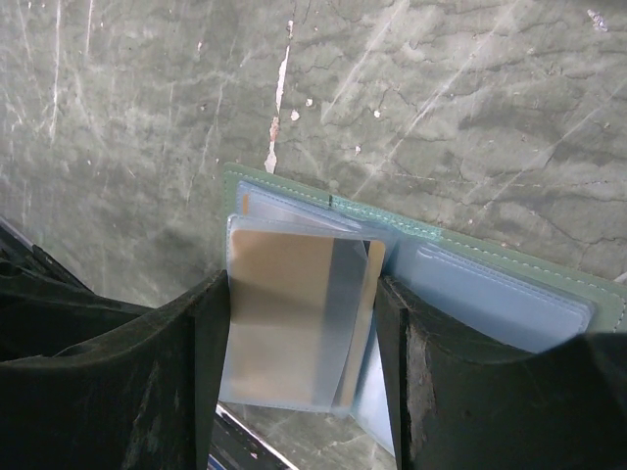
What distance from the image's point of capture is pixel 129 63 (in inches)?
7.88

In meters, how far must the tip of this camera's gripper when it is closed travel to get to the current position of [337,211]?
0.03

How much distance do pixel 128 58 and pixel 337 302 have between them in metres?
0.17

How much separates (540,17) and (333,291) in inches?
4.09

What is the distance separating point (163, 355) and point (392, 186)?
9.4 cm

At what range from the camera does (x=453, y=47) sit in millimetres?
115

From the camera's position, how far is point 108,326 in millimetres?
163

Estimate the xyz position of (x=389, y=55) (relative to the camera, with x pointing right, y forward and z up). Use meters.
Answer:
(0.023, 0.126, 0.058)

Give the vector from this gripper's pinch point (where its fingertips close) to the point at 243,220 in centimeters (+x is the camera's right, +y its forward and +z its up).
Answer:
(-2.4, -1.7, 2.1)

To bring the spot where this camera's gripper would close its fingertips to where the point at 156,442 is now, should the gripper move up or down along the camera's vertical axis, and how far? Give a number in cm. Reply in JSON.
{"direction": "down", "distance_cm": 2.5}

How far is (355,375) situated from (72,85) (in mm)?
240

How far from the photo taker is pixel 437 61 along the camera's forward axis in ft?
0.39

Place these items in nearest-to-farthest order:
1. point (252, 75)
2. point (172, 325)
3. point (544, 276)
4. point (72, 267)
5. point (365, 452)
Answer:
point (172, 325) → point (544, 276) → point (252, 75) → point (365, 452) → point (72, 267)

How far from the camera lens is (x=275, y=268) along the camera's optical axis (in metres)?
0.14

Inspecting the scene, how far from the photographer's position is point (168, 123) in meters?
0.20

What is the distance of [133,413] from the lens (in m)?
0.07

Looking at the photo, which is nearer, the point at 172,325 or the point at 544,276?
the point at 172,325

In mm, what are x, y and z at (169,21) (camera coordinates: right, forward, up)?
(-69, 175, 97)

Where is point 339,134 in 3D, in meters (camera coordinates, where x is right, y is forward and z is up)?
(0.007, 0.145, 0.037)

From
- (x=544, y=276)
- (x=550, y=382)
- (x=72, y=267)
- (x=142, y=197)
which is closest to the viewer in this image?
(x=550, y=382)

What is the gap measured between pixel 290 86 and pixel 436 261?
0.09m

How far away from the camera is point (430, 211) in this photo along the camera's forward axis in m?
0.13

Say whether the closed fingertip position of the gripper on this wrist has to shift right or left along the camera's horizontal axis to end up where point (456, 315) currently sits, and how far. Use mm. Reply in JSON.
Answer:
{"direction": "right", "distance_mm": 52}

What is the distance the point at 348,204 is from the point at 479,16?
0.246ft

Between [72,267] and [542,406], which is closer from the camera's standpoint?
[542,406]

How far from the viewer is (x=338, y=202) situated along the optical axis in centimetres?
15.4

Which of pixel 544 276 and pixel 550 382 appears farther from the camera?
pixel 544 276
